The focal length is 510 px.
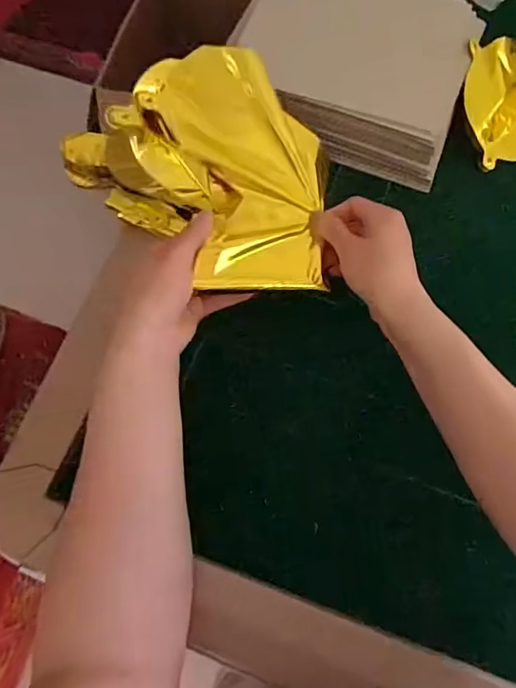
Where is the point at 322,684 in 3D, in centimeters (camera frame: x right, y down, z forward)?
(4.9, 23.6, 37.5)

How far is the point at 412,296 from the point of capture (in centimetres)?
34.9

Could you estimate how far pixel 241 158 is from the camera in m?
0.40

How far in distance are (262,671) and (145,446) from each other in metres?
0.18

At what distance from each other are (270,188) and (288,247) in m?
0.05

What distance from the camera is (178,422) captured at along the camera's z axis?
0.38 meters

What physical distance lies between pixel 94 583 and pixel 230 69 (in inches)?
14.67

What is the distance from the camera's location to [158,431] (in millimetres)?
370

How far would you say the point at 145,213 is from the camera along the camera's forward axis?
438 mm

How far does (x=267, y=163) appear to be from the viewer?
0.41 meters

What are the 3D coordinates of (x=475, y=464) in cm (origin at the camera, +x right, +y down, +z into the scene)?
(15.3, 8.2, 34.2)

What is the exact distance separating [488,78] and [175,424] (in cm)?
42.7

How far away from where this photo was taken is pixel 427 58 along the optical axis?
0.66m

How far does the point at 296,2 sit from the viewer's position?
63.4cm

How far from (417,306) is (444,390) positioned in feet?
0.20

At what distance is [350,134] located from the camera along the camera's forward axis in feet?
1.42

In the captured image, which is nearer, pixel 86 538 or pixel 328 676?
pixel 86 538

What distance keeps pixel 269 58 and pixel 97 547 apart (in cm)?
63.7

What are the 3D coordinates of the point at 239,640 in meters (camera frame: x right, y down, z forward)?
(-0.009, 0.206, 0.381)
